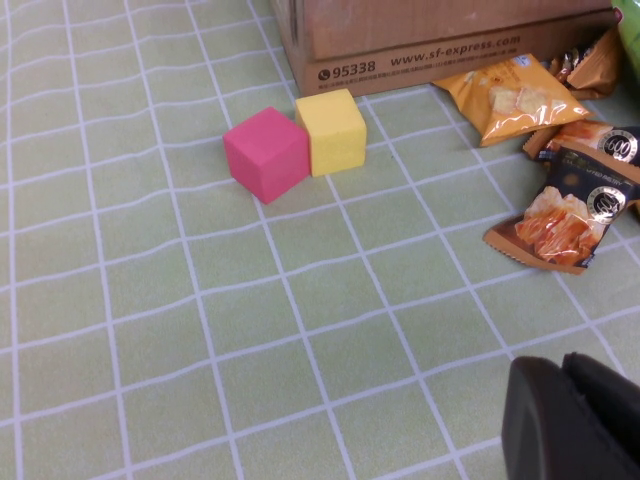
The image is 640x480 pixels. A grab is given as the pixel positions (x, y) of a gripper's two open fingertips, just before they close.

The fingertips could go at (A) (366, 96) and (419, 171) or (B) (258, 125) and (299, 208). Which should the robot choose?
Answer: B

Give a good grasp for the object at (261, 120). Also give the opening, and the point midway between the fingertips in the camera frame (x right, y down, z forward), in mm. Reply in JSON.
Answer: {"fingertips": [[244, 196], [370, 147]], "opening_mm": 90, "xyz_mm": [-5, -50, 387]}

